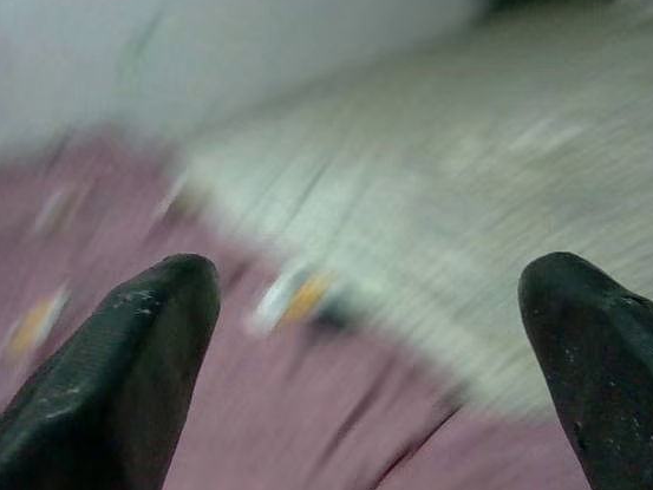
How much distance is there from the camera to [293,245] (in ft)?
1.976

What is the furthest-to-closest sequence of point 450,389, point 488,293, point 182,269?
point 488,293, point 450,389, point 182,269

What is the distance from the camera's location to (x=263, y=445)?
11.63 inches

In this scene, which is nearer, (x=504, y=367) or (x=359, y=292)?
(x=504, y=367)

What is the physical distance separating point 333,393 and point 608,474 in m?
0.253

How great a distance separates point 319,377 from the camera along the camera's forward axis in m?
0.335

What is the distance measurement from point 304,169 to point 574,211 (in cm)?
51.6

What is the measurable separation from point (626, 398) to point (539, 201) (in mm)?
462

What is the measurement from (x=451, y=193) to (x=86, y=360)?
55.0 centimetres

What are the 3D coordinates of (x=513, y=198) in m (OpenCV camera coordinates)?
(0.199, -0.049, 0.509)

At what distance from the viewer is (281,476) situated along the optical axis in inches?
10.55

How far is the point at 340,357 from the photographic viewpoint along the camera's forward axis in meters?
0.349

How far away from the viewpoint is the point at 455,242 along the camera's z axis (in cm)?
47.3

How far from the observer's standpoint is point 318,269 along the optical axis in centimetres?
52.4

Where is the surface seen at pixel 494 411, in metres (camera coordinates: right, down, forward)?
(0.103, 0.103, 0.292)

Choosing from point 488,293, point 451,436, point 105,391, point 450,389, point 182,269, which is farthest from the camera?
point 488,293

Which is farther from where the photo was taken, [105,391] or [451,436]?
[451,436]

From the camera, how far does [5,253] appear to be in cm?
89.2

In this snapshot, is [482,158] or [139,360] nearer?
[139,360]

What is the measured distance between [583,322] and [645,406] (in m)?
0.017

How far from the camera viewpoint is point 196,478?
293mm

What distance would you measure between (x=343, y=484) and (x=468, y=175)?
1.475 feet

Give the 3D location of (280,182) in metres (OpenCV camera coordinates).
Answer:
(-0.081, -0.109, 0.846)
